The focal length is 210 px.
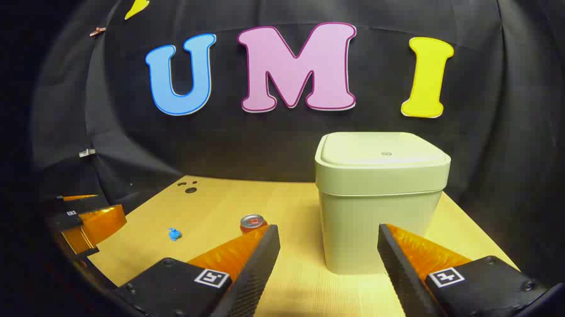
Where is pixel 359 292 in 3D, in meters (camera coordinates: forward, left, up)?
(0.279, -0.118, -0.289)

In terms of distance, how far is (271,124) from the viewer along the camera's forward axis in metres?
0.644

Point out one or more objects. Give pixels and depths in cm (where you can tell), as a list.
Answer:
- wooden desktop [302,314]
- closed garbage bin [380,199]: 24.1 cm

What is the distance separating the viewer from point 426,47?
15.47 inches

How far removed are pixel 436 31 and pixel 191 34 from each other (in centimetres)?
78.6

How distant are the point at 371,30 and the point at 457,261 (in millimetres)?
606

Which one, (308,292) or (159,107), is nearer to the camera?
(308,292)

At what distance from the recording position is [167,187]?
82.9 centimetres

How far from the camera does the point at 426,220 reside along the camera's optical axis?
23.6 cm

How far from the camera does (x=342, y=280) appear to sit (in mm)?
321

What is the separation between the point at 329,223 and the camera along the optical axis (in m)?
0.289

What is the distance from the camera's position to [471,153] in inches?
20.73

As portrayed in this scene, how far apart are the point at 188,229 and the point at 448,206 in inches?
30.81

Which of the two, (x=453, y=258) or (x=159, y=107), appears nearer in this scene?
(x=453, y=258)

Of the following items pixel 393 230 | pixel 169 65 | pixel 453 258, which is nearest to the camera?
pixel 453 258

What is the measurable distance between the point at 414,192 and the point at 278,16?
59.6 centimetres

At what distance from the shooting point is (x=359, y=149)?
280 millimetres

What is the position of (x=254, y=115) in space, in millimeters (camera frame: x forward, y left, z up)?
(635, 92, 153)
